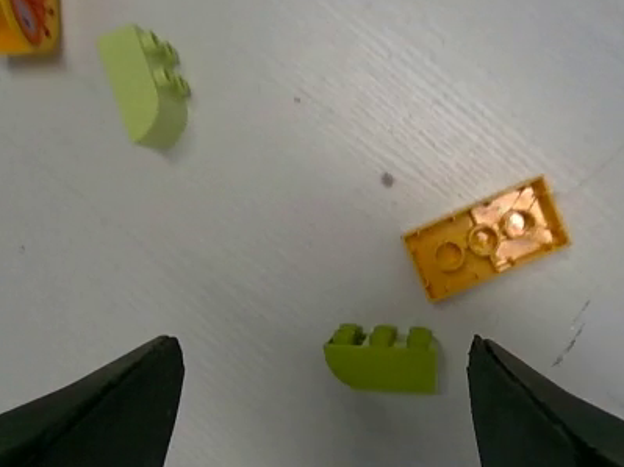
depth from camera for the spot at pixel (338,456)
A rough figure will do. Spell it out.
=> eleven inches
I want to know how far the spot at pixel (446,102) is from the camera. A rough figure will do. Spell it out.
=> eleven inches
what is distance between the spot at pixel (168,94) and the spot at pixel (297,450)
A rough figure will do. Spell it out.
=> seven inches
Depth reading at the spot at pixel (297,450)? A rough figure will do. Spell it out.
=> twelve inches
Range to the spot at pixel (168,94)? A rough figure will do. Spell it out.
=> eleven inches
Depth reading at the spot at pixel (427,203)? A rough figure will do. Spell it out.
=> eleven inches
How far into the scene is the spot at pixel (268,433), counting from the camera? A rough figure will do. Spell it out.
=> twelve inches
